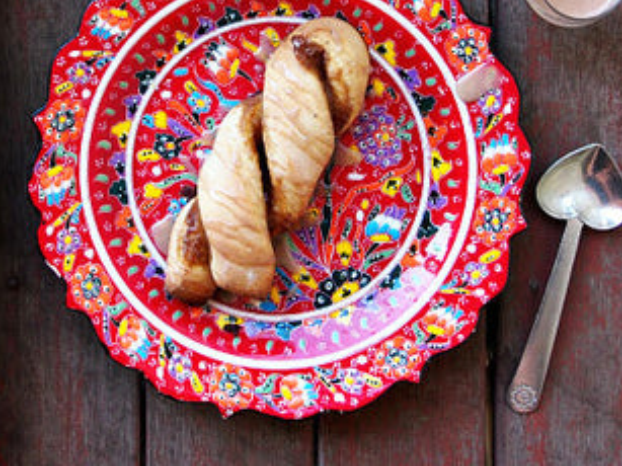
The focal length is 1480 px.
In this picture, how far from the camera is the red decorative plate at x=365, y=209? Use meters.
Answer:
0.781
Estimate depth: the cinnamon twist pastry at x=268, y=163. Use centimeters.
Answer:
74.5
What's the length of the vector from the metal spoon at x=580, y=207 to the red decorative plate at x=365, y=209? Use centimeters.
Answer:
11.3
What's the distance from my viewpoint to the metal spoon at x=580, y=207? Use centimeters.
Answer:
77.7
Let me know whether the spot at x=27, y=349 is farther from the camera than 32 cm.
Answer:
yes
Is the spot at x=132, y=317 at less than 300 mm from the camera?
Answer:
no
